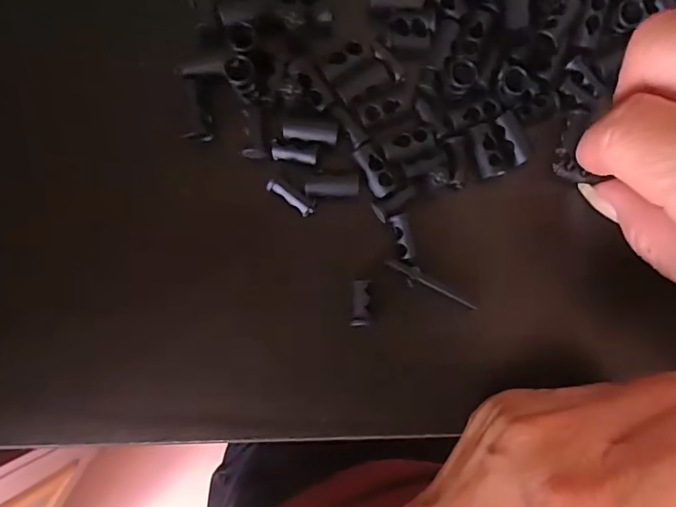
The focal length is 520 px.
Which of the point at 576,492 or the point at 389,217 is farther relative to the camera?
the point at 389,217

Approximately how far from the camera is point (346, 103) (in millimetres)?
180

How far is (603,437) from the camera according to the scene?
0.391 feet

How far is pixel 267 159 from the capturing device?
0.602 ft

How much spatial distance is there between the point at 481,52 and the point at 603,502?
14.6 centimetres

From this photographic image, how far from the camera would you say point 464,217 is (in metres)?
0.182

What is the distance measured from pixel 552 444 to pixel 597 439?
0.012m

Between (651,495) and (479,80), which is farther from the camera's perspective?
(479,80)

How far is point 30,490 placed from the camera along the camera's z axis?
26.56 inches

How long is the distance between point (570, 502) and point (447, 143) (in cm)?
11.9

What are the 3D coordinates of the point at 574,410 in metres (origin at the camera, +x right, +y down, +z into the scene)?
(0.065, 0.043, 0.129)

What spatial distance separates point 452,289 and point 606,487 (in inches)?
3.32

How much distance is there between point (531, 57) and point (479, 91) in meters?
0.021

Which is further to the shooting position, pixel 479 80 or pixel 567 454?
pixel 479 80

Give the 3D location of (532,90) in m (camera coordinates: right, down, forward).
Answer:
(0.070, -0.057, 0.178)

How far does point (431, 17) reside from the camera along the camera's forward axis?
181mm

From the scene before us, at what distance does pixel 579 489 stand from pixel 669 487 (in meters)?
0.020

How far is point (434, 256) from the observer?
17.8 centimetres

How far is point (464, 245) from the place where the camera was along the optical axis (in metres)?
0.182

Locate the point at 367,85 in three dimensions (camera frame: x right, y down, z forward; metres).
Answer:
(0.012, -0.056, 0.181)

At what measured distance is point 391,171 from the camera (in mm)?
177
